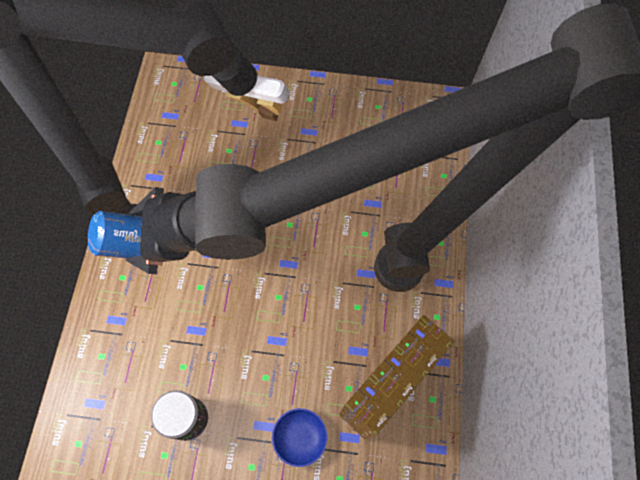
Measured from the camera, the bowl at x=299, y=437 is ninety-eight centimetres away.
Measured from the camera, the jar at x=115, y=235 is eighty-two centimetres away.
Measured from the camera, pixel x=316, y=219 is one hundred fourteen centimetres away.
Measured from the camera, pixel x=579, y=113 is fifty-five centimetres away.
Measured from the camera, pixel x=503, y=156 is sixty-seven centimetres away.
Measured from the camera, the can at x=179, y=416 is eighty-nine centimetres away.
